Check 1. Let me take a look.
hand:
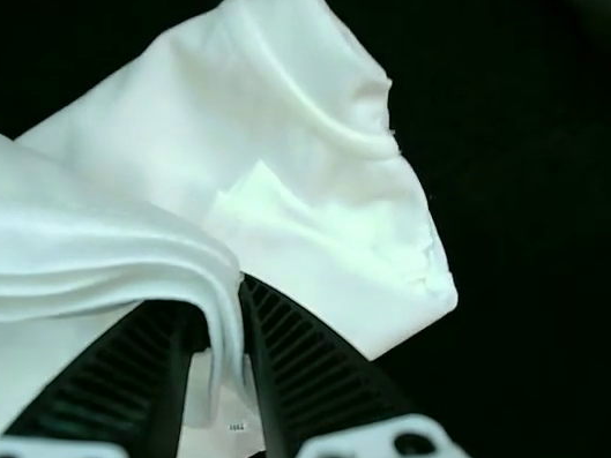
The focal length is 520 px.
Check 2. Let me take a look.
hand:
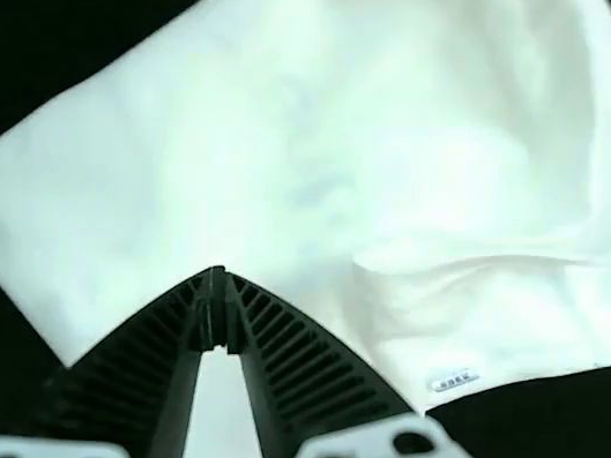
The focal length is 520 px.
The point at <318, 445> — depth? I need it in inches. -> 3.1 inches.
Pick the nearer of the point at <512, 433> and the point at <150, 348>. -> The point at <150, 348>.
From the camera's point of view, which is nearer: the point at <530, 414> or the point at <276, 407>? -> The point at <276, 407>.
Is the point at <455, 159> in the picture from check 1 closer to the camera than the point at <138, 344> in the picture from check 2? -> No.
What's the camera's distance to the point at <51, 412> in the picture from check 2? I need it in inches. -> 3.3 inches.
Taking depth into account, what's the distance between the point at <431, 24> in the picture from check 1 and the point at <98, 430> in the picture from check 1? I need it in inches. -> 6.1 inches.
